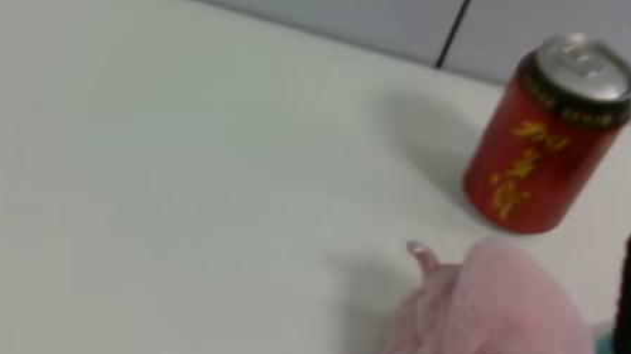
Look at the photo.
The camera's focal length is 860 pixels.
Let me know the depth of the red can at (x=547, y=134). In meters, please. roughly 0.471 m
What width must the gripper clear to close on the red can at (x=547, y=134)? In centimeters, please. roughly 6.1 cm
